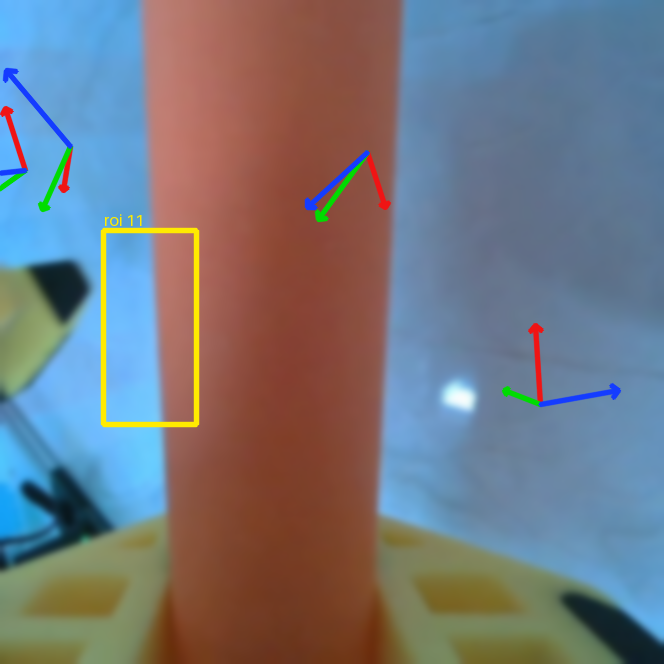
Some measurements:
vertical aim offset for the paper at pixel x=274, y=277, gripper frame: Up by 52 millimetres
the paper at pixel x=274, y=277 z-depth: 58 millimetres
